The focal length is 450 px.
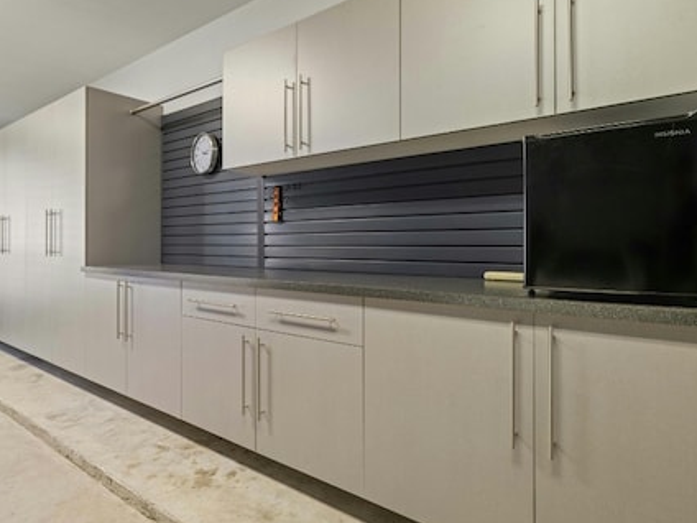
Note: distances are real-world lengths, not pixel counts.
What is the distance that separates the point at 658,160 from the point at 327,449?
1514 mm

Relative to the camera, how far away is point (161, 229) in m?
3.75

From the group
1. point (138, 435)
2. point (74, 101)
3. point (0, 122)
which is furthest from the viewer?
point (0, 122)

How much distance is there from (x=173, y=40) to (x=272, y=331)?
2.83 metres

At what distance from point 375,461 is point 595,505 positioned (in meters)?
0.73

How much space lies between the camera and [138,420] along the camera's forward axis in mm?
2805

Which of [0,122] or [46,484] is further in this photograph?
[0,122]

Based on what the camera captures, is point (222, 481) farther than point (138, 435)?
No

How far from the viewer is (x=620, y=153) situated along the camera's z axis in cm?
130

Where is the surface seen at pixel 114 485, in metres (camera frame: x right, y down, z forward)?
(-1.09, 1.04, 2.10)

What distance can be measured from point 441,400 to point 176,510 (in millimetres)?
1214

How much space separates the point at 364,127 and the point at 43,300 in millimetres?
3257

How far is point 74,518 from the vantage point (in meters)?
1.88

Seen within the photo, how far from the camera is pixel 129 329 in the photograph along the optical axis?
9.36ft

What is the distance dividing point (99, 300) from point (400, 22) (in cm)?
263

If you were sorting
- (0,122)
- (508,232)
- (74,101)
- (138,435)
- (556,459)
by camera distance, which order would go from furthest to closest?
1. (0,122)
2. (74,101)
3. (138,435)
4. (508,232)
5. (556,459)

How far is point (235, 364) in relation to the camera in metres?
2.17

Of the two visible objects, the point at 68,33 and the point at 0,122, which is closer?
the point at 68,33

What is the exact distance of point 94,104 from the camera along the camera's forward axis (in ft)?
10.7

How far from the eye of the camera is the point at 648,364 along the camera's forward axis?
1172 millimetres

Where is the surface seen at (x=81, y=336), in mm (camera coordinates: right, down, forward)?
(-1961, 544, 3279)

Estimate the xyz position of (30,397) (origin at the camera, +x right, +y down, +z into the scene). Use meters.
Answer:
(-2.26, 0.96, 3.18)

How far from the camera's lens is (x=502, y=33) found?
1.60 m
